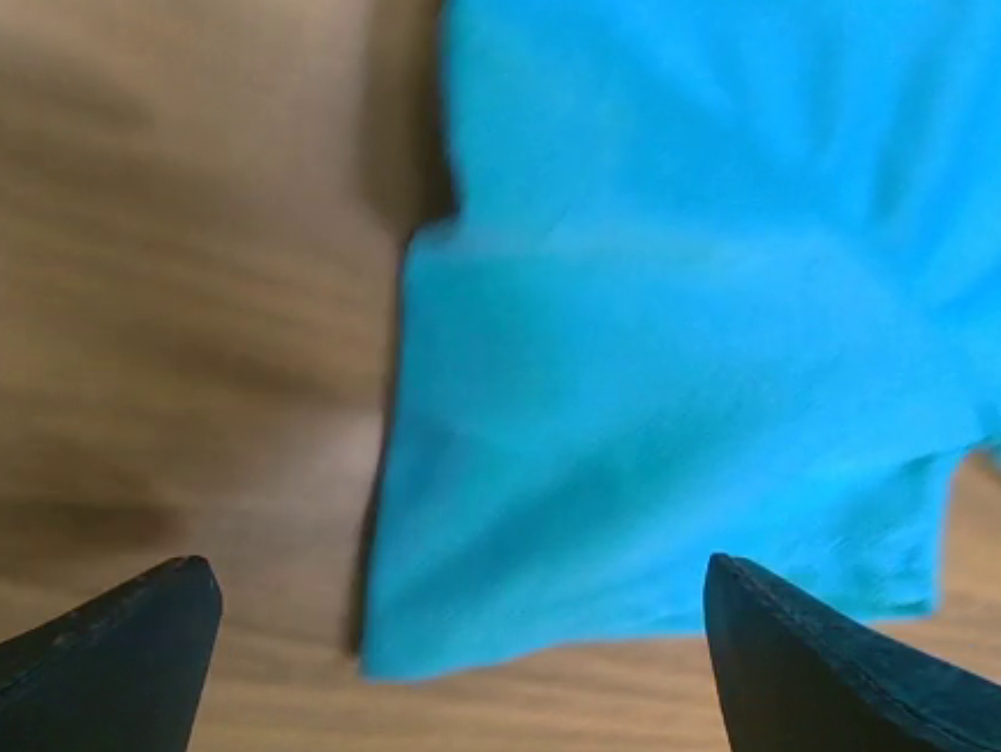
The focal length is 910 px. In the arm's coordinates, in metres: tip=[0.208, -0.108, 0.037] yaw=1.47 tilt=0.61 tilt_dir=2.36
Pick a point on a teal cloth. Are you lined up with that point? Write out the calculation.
Teal cloth: at (844, 197)
Going straight down, the gripper lands at: (403, 504)
Gap right in the picture ≈ 0.096 m
Gap up in the picture ≈ 0.051 m
Picture right, in the arm's axes = (cos(yaw), sin(yaw)) = (cos(1.47), sin(1.47)) = (0.101, 0.995)
Picture up, in the arm's axes = (-sin(yaw), cos(yaw)) = (-0.995, 0.101)
Move = gap right × picture right + gap up × picture up = 0.096 × (0.101, 0.995) + 0.051 × (-0.995, 0.101) = (-0.041, 0.101) m
Goal = tip + move = (0.208, -0.108) + (-0.041, 0.101) = (0.167, -0.007) m
Length of the move = √((-0.041)² + 0.101²) = 0.109 m
Lined up (within 0.02 m)? 0.109 ≥ 0.02, so no
